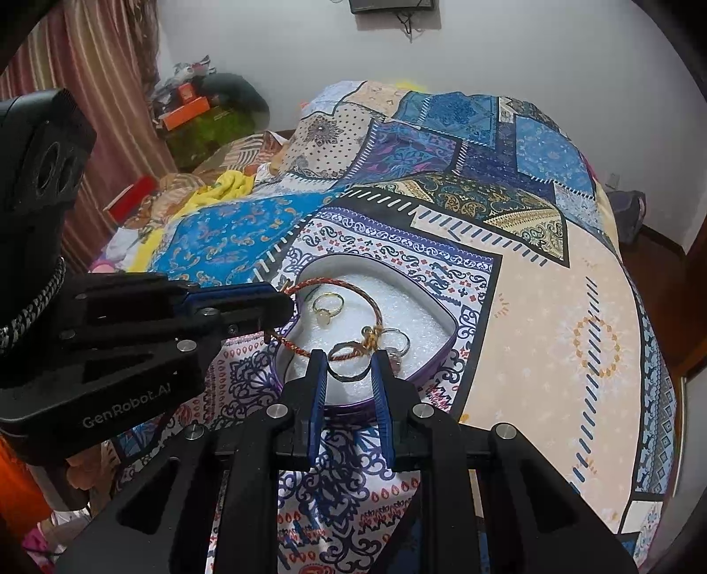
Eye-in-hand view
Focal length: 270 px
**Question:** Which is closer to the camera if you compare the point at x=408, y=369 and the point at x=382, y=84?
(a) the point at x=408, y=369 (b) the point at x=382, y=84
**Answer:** (a)

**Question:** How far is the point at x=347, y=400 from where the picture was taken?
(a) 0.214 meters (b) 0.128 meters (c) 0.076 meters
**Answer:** (b)

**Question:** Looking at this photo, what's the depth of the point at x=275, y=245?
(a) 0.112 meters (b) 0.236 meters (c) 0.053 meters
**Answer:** (b)

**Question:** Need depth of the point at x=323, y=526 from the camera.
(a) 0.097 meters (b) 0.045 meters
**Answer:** (a)

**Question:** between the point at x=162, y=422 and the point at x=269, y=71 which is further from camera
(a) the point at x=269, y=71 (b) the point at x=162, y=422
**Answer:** (a)

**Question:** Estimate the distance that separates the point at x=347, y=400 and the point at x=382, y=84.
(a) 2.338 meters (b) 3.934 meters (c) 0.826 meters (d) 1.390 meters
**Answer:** (c)

